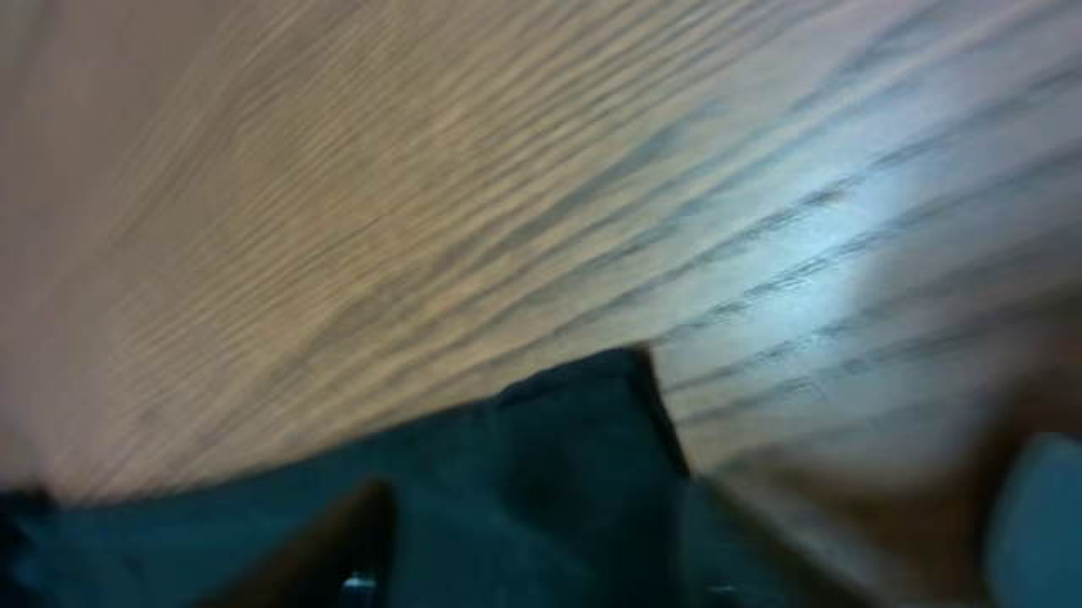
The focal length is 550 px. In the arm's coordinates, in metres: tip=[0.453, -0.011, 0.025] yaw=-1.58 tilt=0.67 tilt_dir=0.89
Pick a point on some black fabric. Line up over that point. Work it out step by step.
Black fabric: pixel (538, 473)
Spot straight below the gripper: (610, 456)
Error right in the image ≈ -0.019 m
Error up in the image ≈ -0.007 m
Image right, in the arm's axes = (cos(yaw), sin(yaw)) = (cos(-1.58), sin(-1.58)) = (-0.009, -1.000)
Image up, in the arm's axes = (-sin(yaw), cos(yaw)) = (1.000, -0.009)
Move = error right · image right + error up · image up = -0.019 · (-0.009, -1.000) + (-0.007) · (1.000, -0.009) = (-0.007, 0.019) m
Goal = tip + move = (0.453, -0.011) + (-0.007, 0.019) = (0.446, 0.008) m
Length of the move = √((-0.007)² + 0.019²) = 0.02025 m
Already lined up (within 0.02 m)? 0.02025 ≥ 0.02, so no
